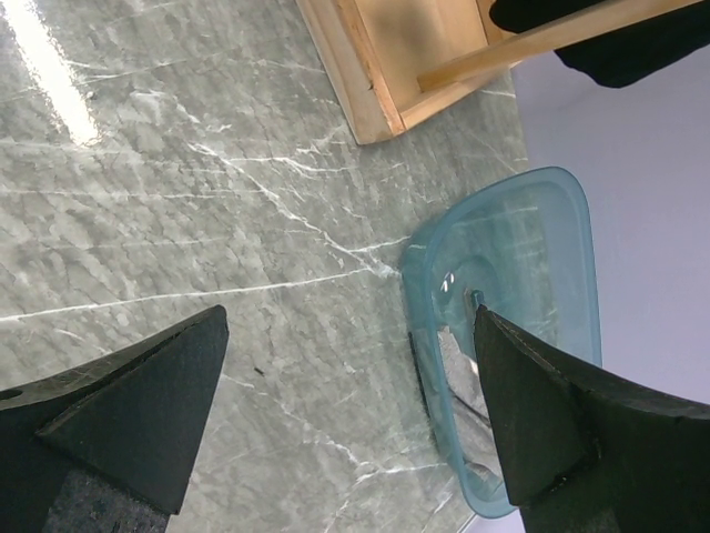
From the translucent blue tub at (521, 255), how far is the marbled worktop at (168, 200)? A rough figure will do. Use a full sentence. As the crow flies, the translucent blue tub at (521, 255) to the marbled worktop at (168, 200) is 441 mm.
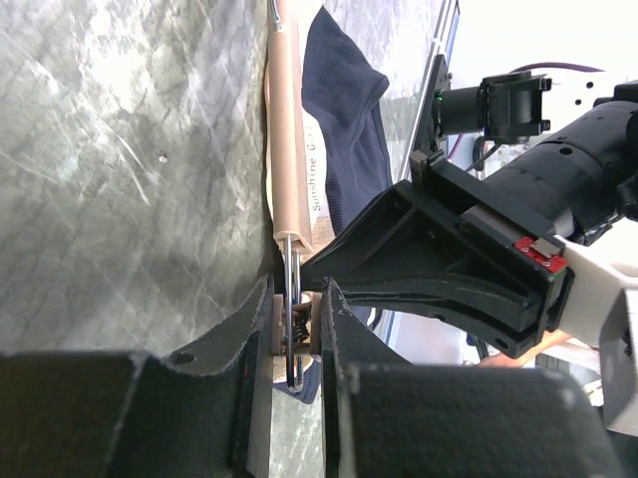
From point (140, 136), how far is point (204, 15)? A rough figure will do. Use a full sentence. As the crow flies, point (140, 136) to point (204, 15) is 79 mm.
